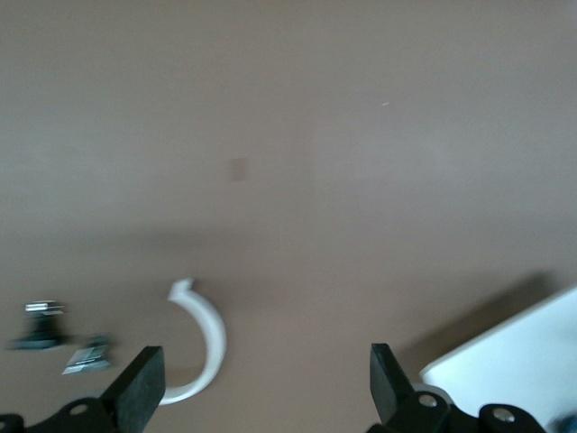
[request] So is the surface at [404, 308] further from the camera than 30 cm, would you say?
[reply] yes
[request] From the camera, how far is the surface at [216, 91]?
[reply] 46.4 cm or so.
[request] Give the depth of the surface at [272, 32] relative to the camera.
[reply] Depth: 45.8 cm.
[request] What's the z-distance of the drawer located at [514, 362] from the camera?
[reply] Somewhere near 47.1 cm.
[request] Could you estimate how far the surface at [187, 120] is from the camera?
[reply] It's roughly 46.8 cm from the lens.
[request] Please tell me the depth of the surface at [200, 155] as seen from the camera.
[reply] The depth is 47.3 cm.
